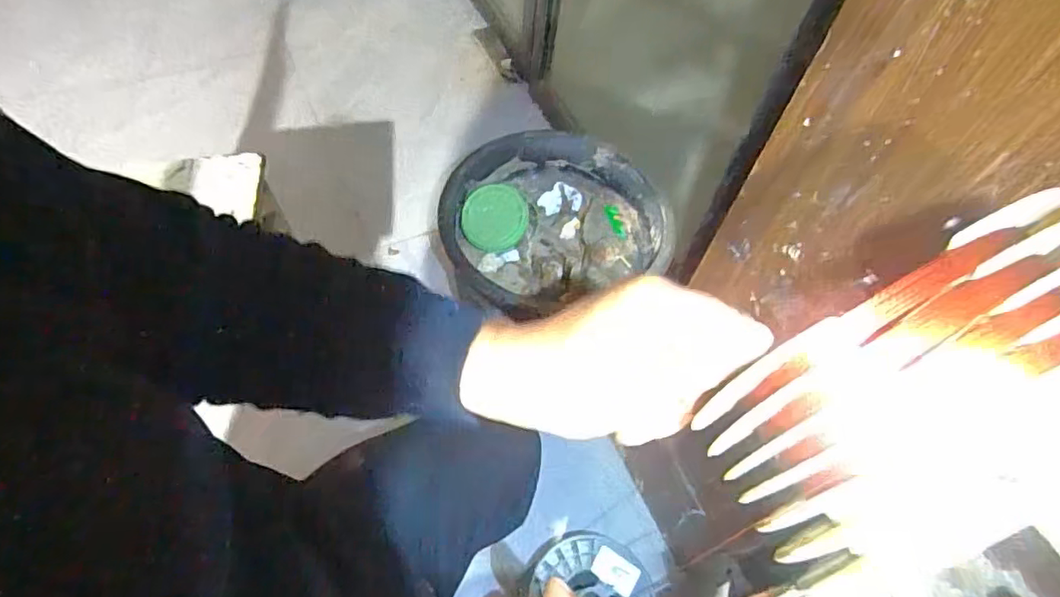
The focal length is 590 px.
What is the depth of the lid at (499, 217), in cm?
86.7
